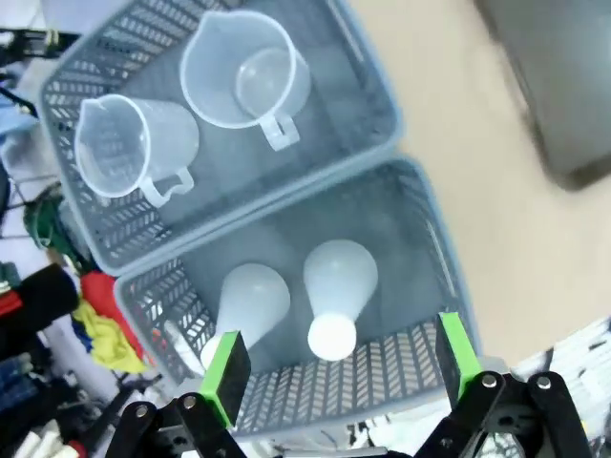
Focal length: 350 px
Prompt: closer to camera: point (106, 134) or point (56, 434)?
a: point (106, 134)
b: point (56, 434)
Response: a

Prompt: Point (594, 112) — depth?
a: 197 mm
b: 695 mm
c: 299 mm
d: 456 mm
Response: c

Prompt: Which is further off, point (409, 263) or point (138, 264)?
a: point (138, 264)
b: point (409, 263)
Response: b

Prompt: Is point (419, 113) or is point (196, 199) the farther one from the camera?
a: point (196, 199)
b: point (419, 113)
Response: a

